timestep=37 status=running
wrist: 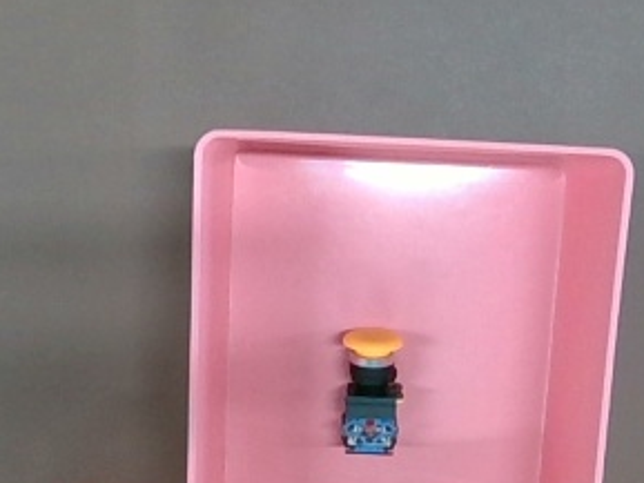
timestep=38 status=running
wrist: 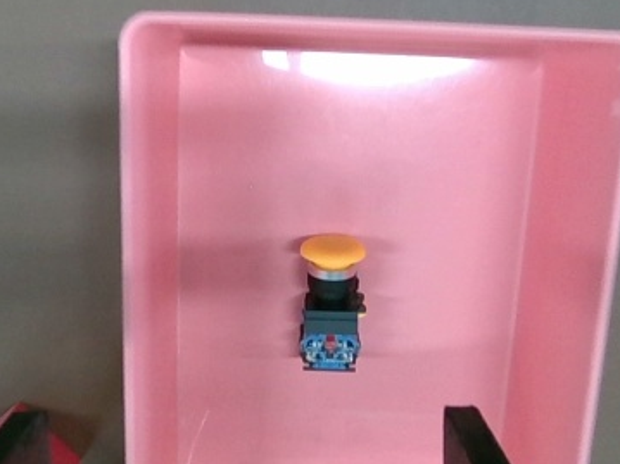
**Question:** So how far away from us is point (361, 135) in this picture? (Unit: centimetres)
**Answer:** I'd say 40.6 centimeters.

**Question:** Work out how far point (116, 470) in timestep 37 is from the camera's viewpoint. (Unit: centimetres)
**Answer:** 59.9 centimeters from the camera.

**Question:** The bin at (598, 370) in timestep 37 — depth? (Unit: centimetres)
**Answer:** About 49.3 centimeters from the camera.

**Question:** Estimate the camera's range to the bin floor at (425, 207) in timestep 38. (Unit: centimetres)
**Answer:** That's 42.0 centimeters.

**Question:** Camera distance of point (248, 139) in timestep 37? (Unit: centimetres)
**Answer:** About 48.7 centimeters from the camera.

